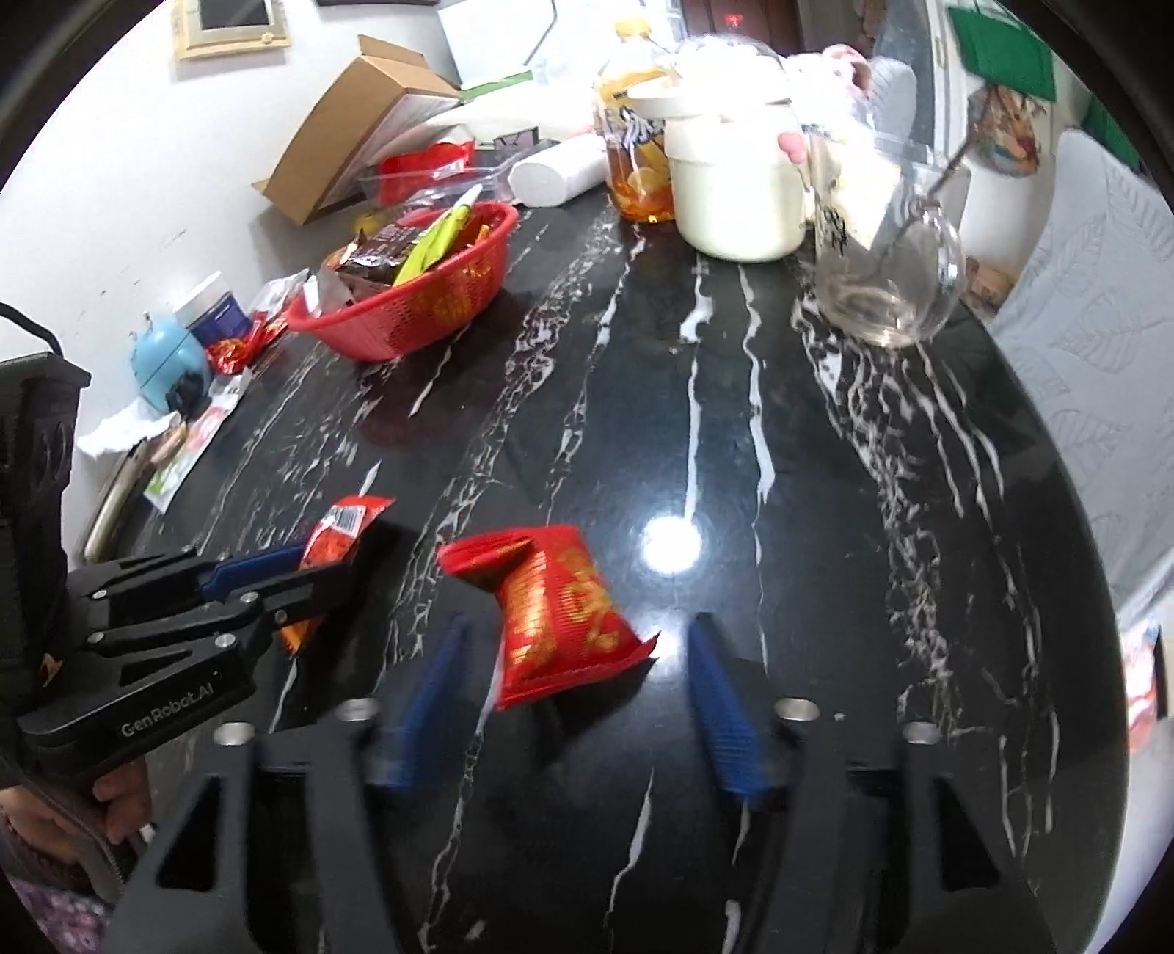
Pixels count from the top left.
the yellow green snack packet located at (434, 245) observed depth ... 23.3 cm
